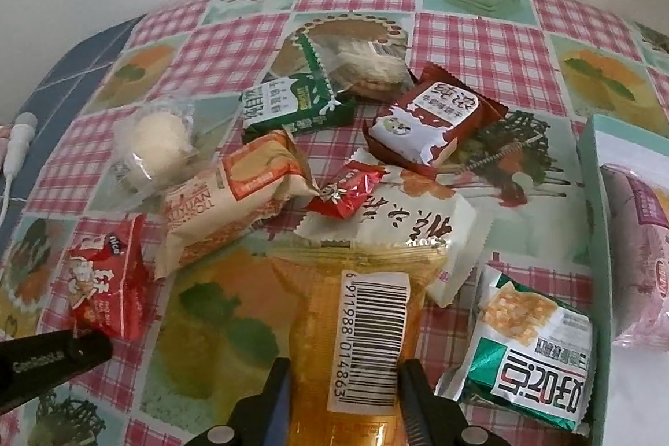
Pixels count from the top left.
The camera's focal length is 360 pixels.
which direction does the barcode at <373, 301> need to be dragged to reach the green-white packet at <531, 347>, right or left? right
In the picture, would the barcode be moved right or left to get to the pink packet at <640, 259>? right
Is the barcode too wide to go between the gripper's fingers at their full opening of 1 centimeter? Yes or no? yes
